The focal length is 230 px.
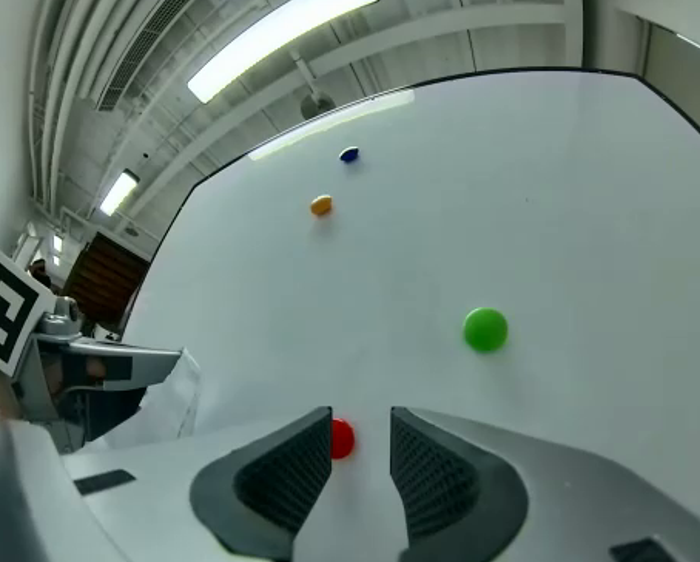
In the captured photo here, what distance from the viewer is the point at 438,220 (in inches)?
7.98

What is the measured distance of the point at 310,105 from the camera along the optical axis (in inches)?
43.13

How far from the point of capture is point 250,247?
31.9 cm

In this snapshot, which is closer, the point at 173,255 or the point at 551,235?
the point at 551,235

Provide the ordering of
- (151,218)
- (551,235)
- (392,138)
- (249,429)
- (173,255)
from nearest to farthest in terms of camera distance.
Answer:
(551,235), (249,429), (392,138), (173,255), (151,218)

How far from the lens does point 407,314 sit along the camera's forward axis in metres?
0.176

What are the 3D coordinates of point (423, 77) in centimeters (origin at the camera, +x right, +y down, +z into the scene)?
(45.5, -132.8, 119.4)

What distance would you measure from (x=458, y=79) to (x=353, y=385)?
517 mm

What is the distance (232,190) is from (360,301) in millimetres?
438

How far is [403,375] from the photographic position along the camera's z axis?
0.513 ft

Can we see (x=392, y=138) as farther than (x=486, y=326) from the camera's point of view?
Yes

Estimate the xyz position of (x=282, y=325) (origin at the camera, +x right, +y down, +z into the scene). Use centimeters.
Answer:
(-6.7, 4.4, 22.7)

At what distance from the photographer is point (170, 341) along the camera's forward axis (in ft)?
1.046

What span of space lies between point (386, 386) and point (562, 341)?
0.127 metres

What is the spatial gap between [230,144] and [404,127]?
1.940 meters

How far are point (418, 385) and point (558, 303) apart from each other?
0.382 ft

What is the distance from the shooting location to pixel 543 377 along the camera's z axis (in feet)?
0.374

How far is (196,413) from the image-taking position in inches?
8.88

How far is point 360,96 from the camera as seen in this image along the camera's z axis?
53.78 inches

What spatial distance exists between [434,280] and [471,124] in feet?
0.771

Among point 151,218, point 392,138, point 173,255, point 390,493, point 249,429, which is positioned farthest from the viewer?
point 151,218

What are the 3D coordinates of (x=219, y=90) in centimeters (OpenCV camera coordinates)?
(-78.5, -112.1, 106.4)

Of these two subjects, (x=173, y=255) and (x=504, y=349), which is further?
(x=173, y=255)
